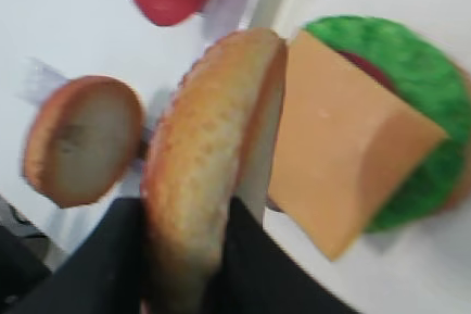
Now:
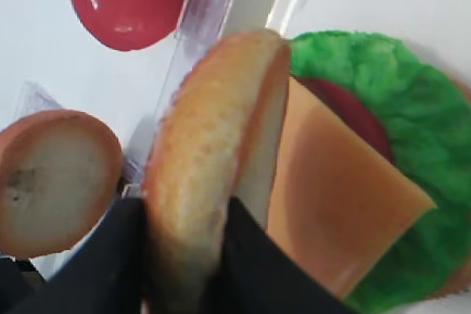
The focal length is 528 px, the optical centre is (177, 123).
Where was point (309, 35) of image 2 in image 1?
[327, 18]
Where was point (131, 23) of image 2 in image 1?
[167, 3]
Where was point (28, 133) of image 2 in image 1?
[80, 94]
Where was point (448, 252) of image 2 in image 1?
[441, 177]
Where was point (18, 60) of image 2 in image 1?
[20, 36]
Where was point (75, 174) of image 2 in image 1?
[108, 134]
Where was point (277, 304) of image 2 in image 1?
on the gripper
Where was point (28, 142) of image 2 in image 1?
[79, 102]
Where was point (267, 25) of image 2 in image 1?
[284, 10]
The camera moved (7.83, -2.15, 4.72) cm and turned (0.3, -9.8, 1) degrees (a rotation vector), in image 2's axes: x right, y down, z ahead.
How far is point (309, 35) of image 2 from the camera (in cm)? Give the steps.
In image 1: (327, 18)
Lens distortion: small
Corrected for the turn = (327, 18) rotated by (-0.3, 9.8, -1) degrees = (428, 10)
Parallax in x = 428 − 309 = 119 px
Pixels from centre = 428 − 177 = 251 px
Depth = (focal length × move right − pixels from centre × move ahead) ÷ parallax = (528 × 7.83 − 251 × 4.72) ÷ 119 = (4134.24 − 1184.72) ÷ 119 = 2949.52 ÷ 119 = 24.8 cm
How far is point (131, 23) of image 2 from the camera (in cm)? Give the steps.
In image 1: (167, 3)
Lens distortion: small
Corrected for the turn = (167, 3) rotated by (-0.3, 9.8, -1) degrees = (256, 4)
Parallax in x = 256 − 131 = 125 px
Pixels from centre = 256 − 177 = 79 px
Depth = (focal length × move right − pixels from centre × move ahead) ÷ parallax = (528 × 7.83 − 79 × 4.72) ÷ 125 = (4134.24 − 372.88) ÷ 125 = 3761.36 ÷ 125 = 30.1 cm
